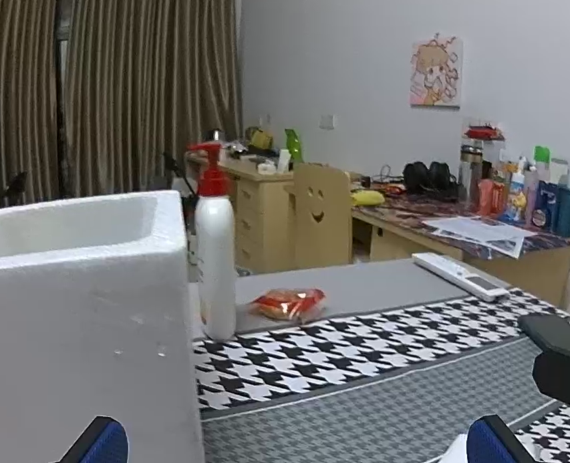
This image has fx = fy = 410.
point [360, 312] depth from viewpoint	493 mm
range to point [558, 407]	294 mm
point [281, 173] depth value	1959 mm
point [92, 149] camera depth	3394 mm
